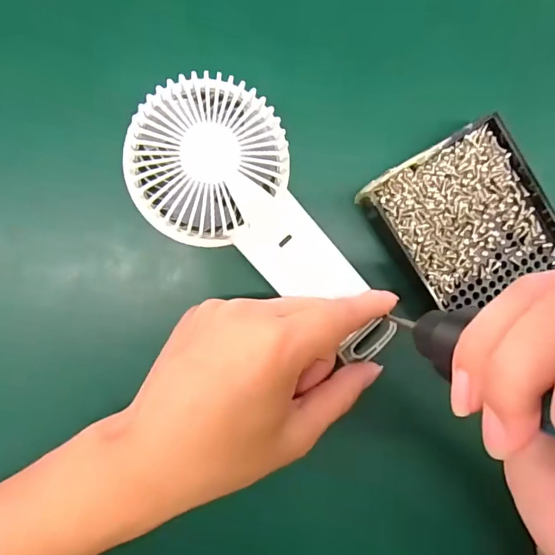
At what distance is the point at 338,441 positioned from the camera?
0.303 metres

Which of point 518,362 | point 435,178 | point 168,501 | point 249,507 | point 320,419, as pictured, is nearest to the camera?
point 518,362

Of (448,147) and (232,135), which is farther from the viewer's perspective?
(448,147)

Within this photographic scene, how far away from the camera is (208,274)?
0.851 ft

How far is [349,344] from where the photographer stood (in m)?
0.253

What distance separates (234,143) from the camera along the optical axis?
8.51 inches

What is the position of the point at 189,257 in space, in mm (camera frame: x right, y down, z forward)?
(-51, -12, 256)

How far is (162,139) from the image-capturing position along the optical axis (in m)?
0.219

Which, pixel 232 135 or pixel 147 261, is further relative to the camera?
pixel 147 261

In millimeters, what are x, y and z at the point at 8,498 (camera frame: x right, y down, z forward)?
(-125, 103, 206)

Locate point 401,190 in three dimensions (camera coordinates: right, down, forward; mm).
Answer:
(70, -49, 249)

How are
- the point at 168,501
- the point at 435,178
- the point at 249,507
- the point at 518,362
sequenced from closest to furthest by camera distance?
the point at 518,362 < the point at 168,501 < the point at 435,178 < the point at 249,507

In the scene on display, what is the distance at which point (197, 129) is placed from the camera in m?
0.208

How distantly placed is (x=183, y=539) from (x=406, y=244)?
0.223m

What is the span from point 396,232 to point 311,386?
0.321 feet

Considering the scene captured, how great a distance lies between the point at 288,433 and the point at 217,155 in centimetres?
13.5

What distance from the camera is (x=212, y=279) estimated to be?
10.26 inches

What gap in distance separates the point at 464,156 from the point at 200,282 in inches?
6.60

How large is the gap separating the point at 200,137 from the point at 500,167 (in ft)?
0.569

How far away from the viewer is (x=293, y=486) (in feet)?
0.965

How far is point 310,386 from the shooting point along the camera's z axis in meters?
0.227

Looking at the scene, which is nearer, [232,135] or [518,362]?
[518,362]
